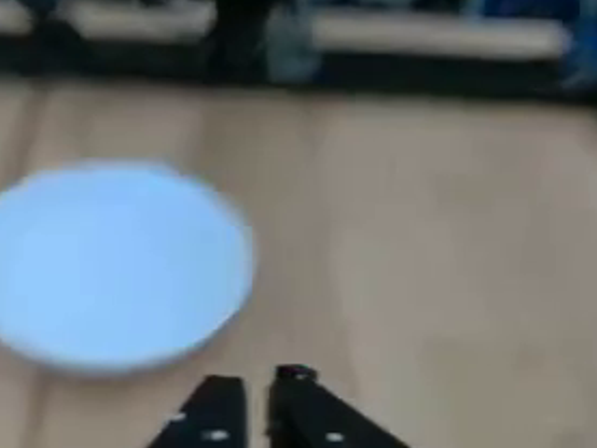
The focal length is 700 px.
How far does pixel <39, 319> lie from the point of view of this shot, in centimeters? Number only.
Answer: 40.5
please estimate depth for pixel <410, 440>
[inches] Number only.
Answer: 15.7
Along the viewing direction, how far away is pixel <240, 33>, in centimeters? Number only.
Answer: 65.3
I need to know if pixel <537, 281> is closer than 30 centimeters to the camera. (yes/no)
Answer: No
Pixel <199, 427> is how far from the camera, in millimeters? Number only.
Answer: 80
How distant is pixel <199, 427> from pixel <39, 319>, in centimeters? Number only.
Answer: 35.8
